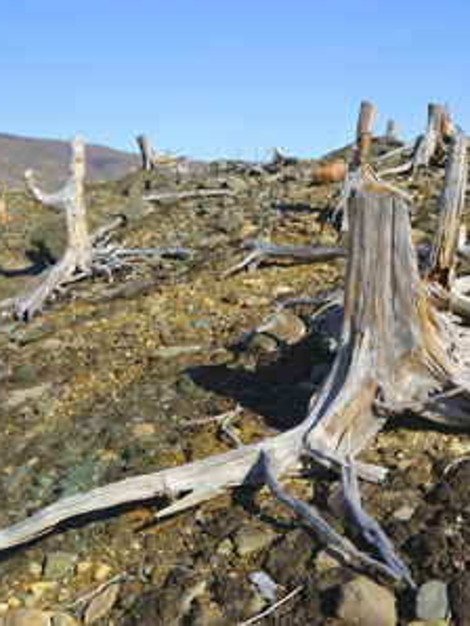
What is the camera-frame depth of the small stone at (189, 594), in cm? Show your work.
Edges: (206, 581), (177, 611)
True span parallel to the image plane ≈ 20.5 cm
Span in the image = √((206 − 177)² + (611 − 581)²) = 42 px
Focal length ≈ 770 px
Distance from the camera = focal length × true span / span in the image = 770 × 20.5 / 42 = 375.8 cm
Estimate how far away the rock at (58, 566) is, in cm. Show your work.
Edges: (43, 564), (76, 564)
True span parallel to the image plane ≈ 18.2 cm
Span in the image = 76 − 43 = 33 px
Distance from the camera = focal length × true span / span in the image = 770 × 18.2 / 33 = 424.7 cm
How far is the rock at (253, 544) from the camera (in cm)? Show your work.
Edges: (235, 552), (278, 534)
True span parallel to the image plane ≈ 24.8 cm
Span in the image = √((278 − 235)² + (552 − 534)²) = 47 px
Distance from the camera = focal length × true span / span in the image = 770 × 24.8 / 47 = 406.3 cm
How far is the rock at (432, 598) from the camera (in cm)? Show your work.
Edges: (432, 579), (432, 621)
True span parallel to the image plane ≈ 18.8 cm
Span in the image = 621 − 579 = 42 px
Distance from the camera = focal length × true span / span in the image = 770 × 18.8 / 42 = 344.7 cm
